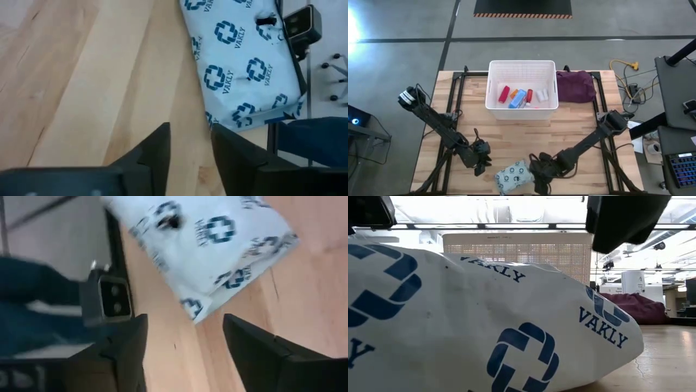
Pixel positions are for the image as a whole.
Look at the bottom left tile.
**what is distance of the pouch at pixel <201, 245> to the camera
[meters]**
About 0.140 meters from the camera.

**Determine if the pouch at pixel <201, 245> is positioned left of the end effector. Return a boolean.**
false

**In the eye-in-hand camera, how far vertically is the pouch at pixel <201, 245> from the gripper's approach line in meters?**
Offset is 0.043 meters up.

